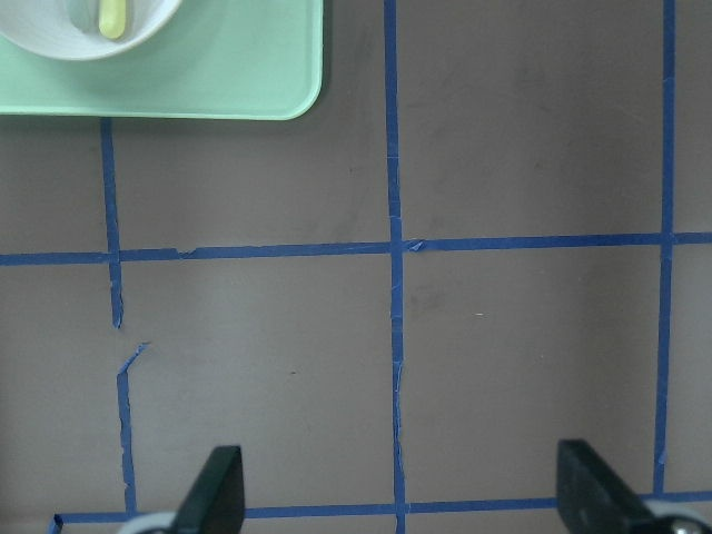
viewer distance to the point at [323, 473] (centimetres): 47.0
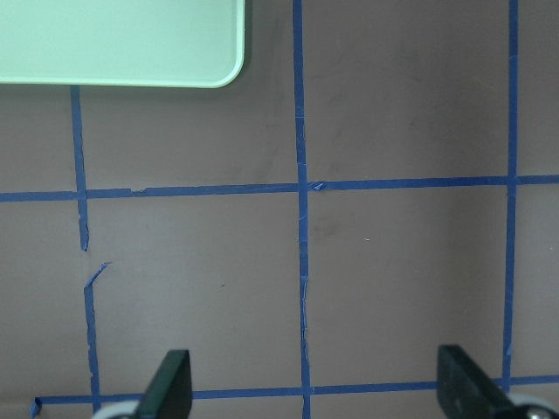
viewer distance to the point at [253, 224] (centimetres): 45.5
